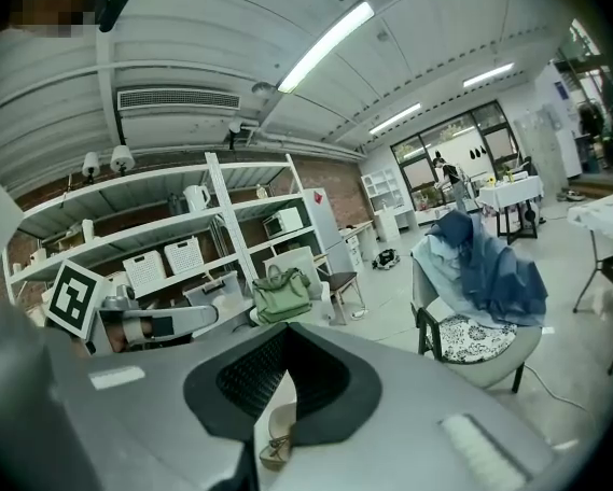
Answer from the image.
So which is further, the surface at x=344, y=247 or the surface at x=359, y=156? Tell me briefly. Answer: The surface at x=359, y=156 is deeper.
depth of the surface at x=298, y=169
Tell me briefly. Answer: That's 299 cm.
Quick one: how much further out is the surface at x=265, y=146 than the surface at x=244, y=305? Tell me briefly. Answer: Approximately 107 cm.
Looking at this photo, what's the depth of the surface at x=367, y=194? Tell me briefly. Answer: I'd say 429 cm.
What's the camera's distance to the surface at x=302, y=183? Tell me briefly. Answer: The depth is 298 cm.
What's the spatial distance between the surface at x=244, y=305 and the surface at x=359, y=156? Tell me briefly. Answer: I get 468 cm.
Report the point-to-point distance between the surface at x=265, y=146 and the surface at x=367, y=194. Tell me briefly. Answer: Around 307 cm.
